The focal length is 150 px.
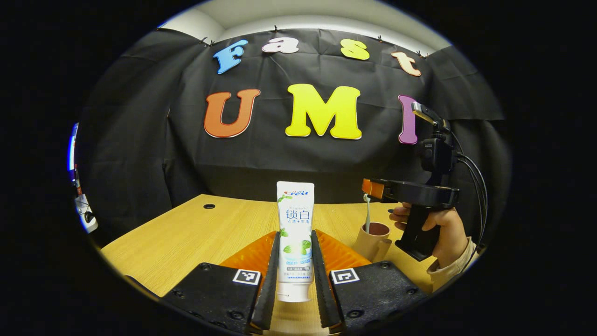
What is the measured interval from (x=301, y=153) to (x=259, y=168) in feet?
0.63

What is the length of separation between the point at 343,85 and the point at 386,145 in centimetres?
39.0

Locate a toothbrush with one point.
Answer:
(367, 212)

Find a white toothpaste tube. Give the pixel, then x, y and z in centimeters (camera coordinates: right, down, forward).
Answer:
(295, 233), at (-0.1, 6.1, 11.9)

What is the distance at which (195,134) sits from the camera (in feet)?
1.90

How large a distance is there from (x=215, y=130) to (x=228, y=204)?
1.266 feet

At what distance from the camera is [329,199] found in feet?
2.14

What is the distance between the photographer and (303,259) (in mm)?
103

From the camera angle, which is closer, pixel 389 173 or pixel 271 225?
pixel 271 225

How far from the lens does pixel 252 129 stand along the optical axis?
2.006 ft

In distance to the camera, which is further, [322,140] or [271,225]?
[322,140]

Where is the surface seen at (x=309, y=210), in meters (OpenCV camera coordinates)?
(0.012, 0.040, 0.133)

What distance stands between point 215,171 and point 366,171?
2.306 ft

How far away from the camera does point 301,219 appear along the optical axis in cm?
12.8

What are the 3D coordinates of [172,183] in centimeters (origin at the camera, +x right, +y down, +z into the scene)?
(-62.5, 6.6, 55.9)

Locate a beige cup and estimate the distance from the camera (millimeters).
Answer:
(373, 240), 237 millimeters

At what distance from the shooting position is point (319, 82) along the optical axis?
0.58 m

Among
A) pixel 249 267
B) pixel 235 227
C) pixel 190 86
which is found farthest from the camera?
pixel 190 86

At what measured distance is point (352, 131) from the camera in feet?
2.00

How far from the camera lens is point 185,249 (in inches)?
9.38

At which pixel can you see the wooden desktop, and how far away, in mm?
(196, 233), 317 mm
